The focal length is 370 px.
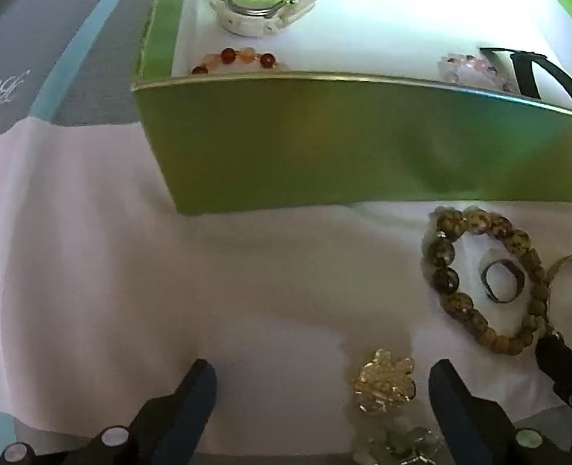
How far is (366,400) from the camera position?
12.0cm

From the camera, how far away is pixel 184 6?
0.453ft

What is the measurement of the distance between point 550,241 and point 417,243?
8.0 centimetres

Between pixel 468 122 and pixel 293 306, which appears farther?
pixel 293 306

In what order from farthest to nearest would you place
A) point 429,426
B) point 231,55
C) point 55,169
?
point 231,55, point 55,169, point 429,426

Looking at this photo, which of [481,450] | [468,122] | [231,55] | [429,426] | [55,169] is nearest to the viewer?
[481,450]

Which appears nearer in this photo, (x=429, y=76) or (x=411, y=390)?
(x=411, y=390)

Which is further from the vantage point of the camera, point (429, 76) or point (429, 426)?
point (429, 76)

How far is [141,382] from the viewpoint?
117 mm

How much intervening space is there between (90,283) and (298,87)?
4.12 inches

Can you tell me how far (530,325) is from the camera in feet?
0.44

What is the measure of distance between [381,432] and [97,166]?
158mm

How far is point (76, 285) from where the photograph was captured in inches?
5.00

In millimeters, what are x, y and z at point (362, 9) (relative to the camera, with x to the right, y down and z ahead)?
(44, -143, 200)

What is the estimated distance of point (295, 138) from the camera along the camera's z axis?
0.334ft

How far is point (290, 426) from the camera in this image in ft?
0.38

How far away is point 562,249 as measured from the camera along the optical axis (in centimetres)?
15.2

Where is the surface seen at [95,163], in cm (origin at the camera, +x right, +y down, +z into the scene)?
(-8.4, -3.2, 14.6)

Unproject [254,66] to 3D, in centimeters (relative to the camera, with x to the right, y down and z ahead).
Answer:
(-1.7, -8.2, 17.1)

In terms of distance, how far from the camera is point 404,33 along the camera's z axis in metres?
0.20

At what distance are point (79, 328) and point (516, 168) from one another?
0.18 metres

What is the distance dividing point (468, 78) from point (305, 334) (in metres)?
0.17

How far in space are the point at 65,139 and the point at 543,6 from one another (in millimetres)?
358
